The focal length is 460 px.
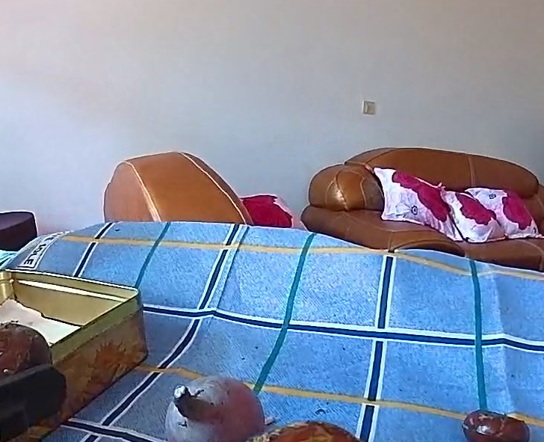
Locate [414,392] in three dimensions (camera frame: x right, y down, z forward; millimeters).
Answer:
(96, 112, 280)

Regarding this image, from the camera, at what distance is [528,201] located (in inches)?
117.51

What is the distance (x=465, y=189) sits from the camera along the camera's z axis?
9.199 feet

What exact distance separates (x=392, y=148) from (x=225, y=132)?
106.4 centimetres

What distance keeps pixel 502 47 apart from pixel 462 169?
1226mm

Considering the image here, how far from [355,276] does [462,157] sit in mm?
2878

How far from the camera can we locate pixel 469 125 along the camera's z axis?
3.143 metres

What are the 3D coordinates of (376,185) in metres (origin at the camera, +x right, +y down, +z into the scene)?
(0.569, -0.208, 2.513)

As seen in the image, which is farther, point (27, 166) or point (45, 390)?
point (27, 166)

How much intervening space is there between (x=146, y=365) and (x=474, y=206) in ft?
8.236

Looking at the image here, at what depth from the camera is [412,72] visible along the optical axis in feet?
9.555

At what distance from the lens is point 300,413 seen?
0.858 feet

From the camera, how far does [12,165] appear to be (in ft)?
7.175

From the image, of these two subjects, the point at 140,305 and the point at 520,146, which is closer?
the point at 140,305

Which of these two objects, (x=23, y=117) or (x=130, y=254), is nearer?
(x=130, y=254)

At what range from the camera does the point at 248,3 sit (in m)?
2.471

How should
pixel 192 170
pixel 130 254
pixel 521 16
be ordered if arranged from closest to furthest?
pixel 130 254 < pixel 192 170 < pixel 521 16

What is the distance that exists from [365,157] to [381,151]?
12.7 centimetres

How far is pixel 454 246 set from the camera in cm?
211.2

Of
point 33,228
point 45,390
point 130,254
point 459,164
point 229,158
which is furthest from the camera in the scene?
point 459,164

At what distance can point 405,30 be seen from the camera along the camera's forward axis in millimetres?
2841

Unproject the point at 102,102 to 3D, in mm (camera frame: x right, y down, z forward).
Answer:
(-897, -676, 2308)

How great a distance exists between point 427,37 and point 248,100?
1357 millimetres
